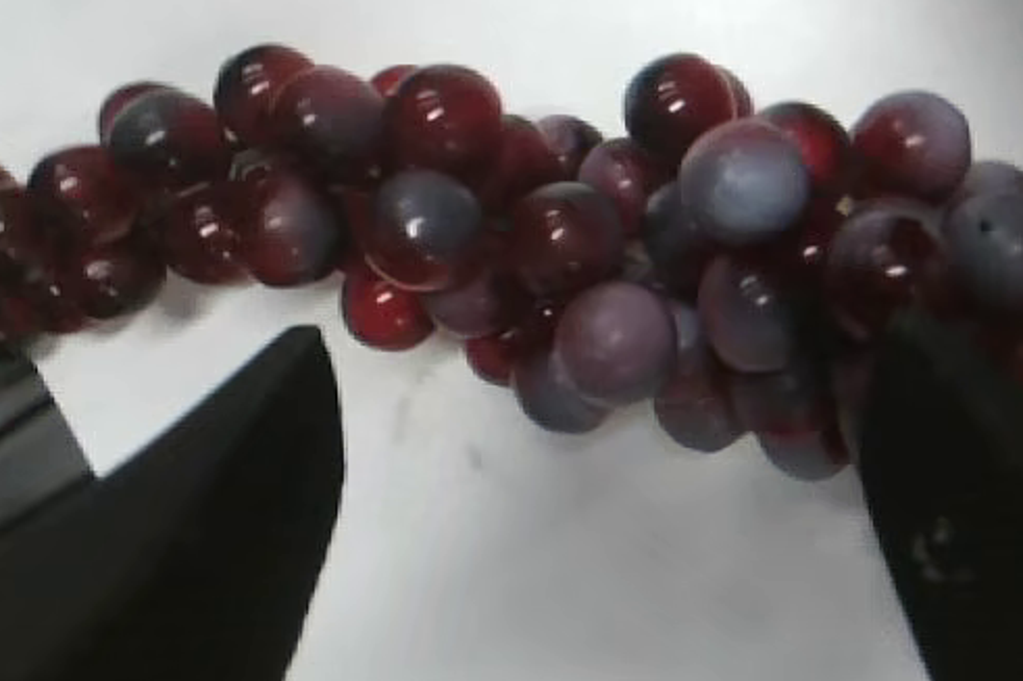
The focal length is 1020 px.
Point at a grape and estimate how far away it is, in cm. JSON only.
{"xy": [742, 178], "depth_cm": 12.9}
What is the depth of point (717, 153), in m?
0.13
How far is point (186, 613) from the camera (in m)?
0.08
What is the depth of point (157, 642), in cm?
7.6
